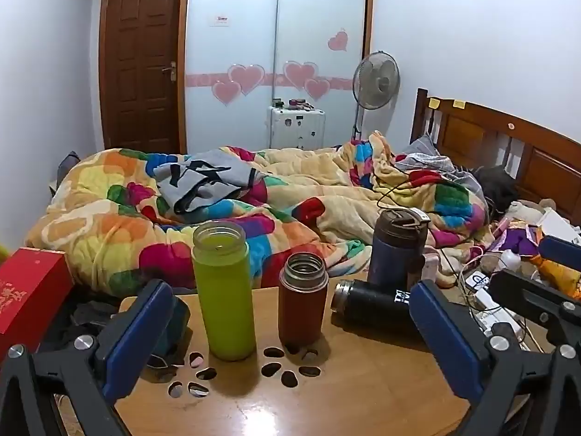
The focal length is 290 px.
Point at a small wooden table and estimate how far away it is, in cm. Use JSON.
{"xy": [291, 425], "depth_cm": 24.7}
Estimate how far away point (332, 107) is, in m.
2.363
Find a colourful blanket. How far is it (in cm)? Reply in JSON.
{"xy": [244, 198], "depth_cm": 89.7}
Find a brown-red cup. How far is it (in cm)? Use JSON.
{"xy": [301, 302], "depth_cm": 32.2}
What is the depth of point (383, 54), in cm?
174.2
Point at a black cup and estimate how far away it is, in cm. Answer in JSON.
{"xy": [377, 307], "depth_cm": 36.9}
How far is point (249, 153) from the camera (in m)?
1.331
